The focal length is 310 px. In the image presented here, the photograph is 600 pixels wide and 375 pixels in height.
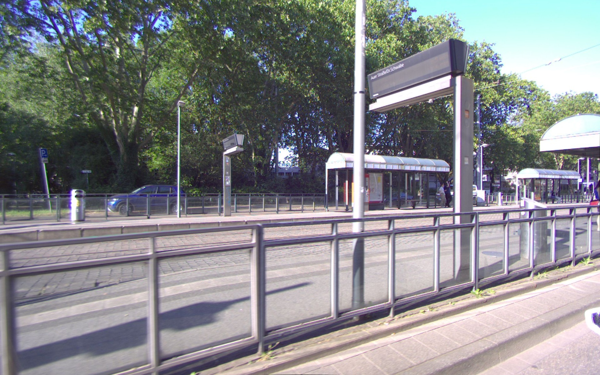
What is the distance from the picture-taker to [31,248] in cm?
762

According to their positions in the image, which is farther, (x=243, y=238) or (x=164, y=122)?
(x=164, y=122)

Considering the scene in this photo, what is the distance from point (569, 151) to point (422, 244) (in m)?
6.35

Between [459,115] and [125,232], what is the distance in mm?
9579

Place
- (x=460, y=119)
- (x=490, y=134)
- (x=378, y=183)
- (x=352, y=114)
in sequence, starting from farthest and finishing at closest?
1. (x=490, y=134)
2. (x=378, y=183)
3. (x=460, y=119)
4. (x=352, y=114)

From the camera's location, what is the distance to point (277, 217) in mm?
12184

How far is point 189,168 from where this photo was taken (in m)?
24.1

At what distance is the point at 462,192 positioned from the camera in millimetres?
4116

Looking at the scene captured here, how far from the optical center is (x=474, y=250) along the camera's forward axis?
12.3ft

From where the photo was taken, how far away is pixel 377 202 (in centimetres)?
1854

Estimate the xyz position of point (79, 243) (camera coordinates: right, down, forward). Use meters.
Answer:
(-5.95, 1.39, 8.21)

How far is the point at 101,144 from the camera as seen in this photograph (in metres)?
24.3

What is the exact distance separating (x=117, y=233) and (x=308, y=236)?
5842mm

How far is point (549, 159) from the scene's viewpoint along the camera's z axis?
66646 millimetres

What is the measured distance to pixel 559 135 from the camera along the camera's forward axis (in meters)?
7.63

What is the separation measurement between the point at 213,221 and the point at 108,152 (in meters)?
16.7

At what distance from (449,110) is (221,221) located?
28.6ft

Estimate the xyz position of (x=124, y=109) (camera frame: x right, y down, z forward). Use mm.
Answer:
(-11313, -4920, 19539)

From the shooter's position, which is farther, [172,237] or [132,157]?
[132,157]

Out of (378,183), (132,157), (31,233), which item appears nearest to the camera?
(31,233)

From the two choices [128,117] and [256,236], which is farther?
[128,117]

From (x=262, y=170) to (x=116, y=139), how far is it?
1167cm

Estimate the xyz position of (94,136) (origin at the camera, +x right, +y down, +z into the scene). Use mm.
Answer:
(-16448, -4028, 24317)
